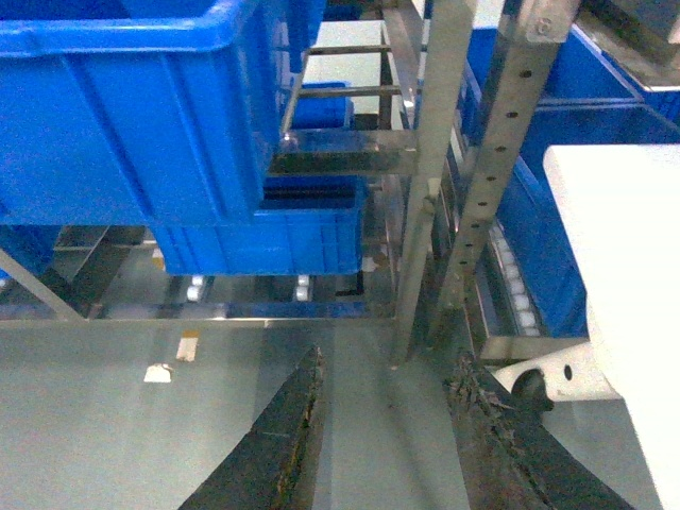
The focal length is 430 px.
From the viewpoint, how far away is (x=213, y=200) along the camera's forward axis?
0.35 m

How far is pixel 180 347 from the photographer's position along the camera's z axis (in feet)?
3.60

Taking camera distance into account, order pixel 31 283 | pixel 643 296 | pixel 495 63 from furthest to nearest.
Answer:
1. pixel 31 283
2. pixel 495 63
3. pixel 643 296

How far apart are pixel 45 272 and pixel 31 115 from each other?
585mm

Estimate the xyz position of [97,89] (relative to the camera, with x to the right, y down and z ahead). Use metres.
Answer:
(-0.171, -0.119, 0.286)

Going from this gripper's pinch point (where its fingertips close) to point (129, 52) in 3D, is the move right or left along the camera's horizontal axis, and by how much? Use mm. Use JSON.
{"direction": "left", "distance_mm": 146}

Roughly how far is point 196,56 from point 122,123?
0.266ft

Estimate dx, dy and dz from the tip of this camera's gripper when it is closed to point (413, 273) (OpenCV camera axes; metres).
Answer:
(0.102, -0.007, 0.626)

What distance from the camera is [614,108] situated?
0.91 meters

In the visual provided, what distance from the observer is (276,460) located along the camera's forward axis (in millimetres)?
66

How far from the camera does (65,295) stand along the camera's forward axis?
0.82 m

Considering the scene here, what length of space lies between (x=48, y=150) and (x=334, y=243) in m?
0.56

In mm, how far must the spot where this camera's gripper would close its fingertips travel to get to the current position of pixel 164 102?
273

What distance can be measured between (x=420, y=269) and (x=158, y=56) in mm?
525

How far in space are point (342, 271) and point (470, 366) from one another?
31.73 inches

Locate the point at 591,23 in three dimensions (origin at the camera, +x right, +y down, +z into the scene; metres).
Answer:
(0.229, -0.228, 0.398)

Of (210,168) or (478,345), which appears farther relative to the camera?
(478,345)

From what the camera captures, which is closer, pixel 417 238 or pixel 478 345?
pixel 417 238

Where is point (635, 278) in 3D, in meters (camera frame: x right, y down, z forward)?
(0.223, 0.011, 0.329)

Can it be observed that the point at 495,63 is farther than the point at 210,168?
Yes

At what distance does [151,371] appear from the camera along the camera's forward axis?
41.87 inches

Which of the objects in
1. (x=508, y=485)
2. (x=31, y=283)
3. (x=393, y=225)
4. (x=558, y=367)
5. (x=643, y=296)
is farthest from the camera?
(x=393, y=225)

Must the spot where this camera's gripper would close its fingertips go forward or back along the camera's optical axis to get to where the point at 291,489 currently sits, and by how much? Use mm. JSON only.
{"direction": "back", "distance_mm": 34}

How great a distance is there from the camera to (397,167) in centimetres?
52.3

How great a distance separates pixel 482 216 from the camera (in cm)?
65.8

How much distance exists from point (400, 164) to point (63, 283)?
69.9 centimetres

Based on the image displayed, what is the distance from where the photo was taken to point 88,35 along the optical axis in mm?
257
